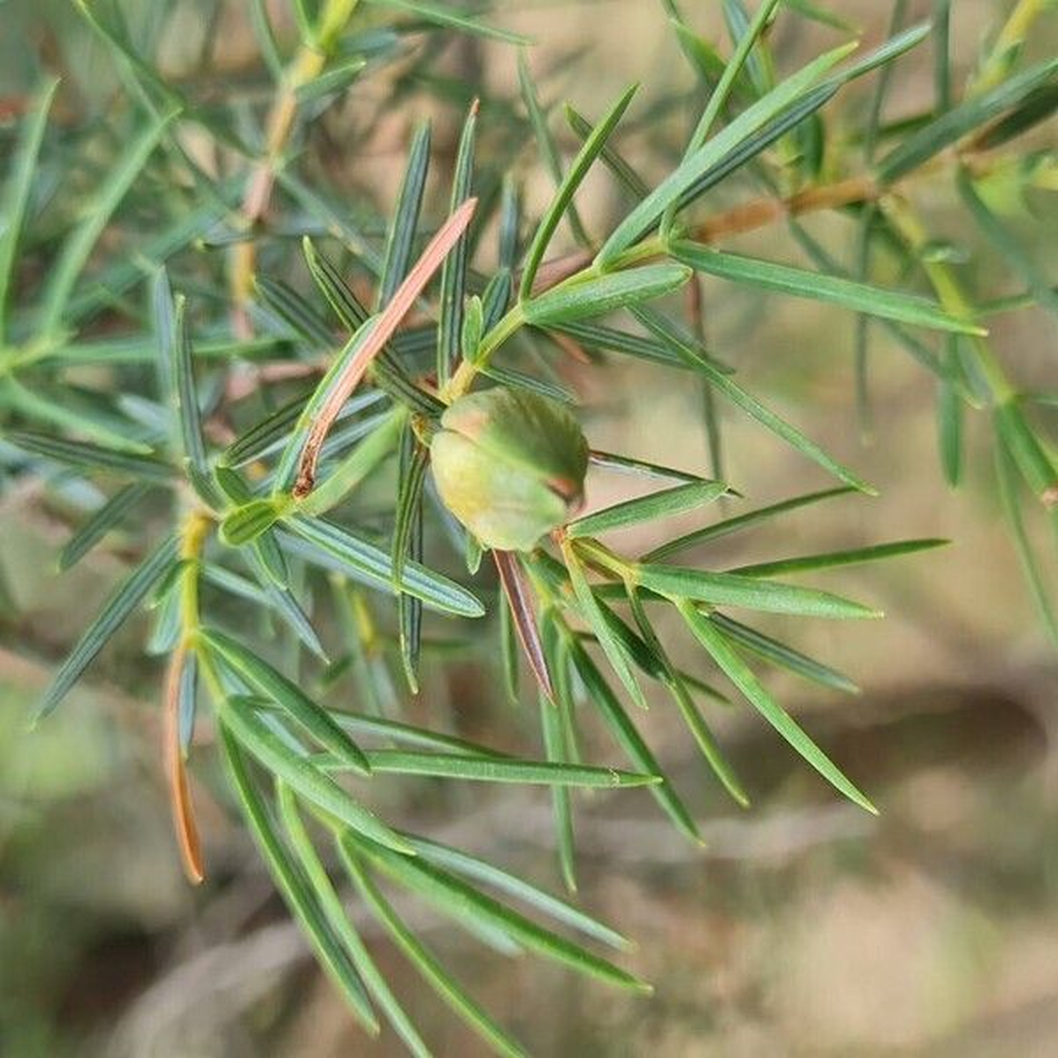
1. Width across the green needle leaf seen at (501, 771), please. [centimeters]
For the green needle leaf seen at (501, 771), the width is 0.1cm.
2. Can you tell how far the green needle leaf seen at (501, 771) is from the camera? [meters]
Measured from the camera, the green needle leaf seen at (501, 771) is 0.097m away.
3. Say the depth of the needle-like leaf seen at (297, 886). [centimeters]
The camera is separated from the needle-like leaf seen at (297, 886) by 10.2cm.
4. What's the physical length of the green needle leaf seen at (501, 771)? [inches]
The overall length of the green needle leaf seen at (501, 771) works out to 0.6in.
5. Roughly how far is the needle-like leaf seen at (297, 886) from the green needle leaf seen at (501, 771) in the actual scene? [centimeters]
The distance of the needle-like leaf seen at (297, 886) from the green needle leaf seen at (501, 771) is about 1.5cm.
